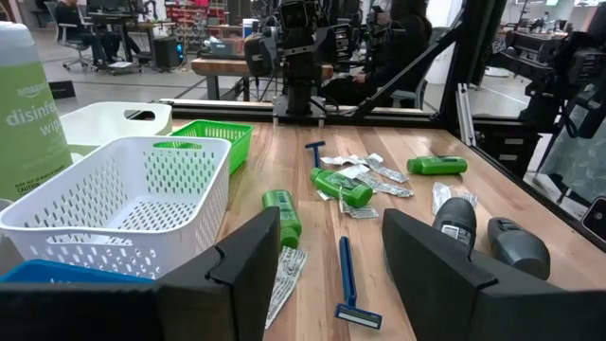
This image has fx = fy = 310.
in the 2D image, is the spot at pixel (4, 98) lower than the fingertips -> no
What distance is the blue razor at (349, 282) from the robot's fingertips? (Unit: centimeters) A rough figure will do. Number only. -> 18
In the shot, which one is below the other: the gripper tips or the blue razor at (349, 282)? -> the blue razor at (349, 282)
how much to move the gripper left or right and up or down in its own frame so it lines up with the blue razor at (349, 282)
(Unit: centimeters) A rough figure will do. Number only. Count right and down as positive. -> [3, 13]
